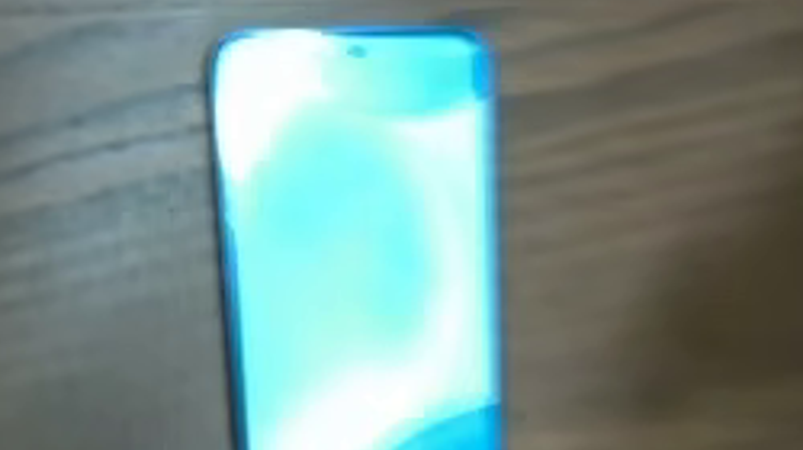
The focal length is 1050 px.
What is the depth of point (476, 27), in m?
0.287
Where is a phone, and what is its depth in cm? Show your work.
Pixel: (354, 107)
Edges: (229, 330), (495, 323)
Span in the image = √((495 − 229)² + (330 − 323)²) = 266 px
True span ≈ 7.5 cm
Depth = focal length × true span ÷ span in the image = 1050 × 7.5 ÷ 266 = 29.6 cm
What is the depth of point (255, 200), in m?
0.268
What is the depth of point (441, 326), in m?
0.288
